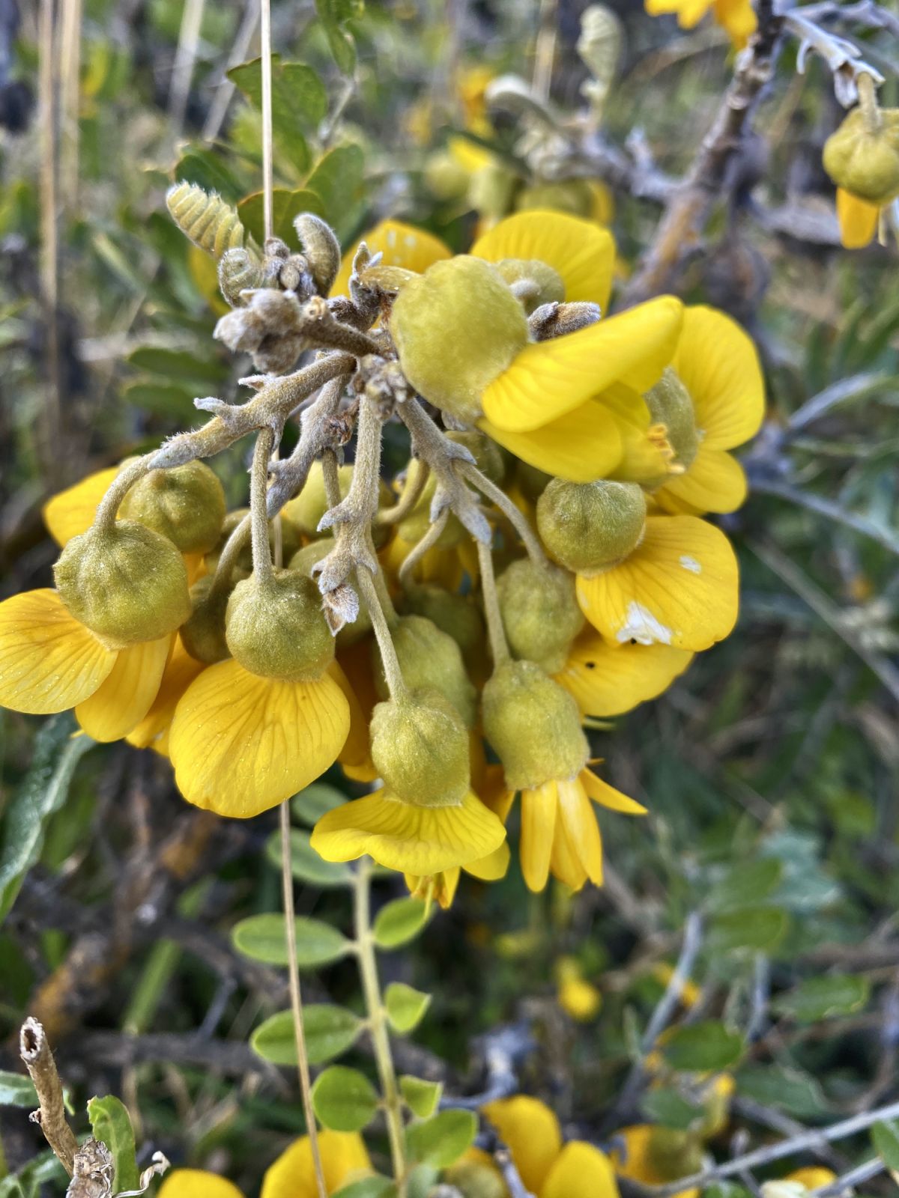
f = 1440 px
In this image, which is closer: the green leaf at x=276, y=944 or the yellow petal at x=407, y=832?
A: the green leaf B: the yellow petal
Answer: B
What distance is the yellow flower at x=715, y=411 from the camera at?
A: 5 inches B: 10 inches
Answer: A
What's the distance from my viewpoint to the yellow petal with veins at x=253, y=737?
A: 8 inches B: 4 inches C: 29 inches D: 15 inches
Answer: B
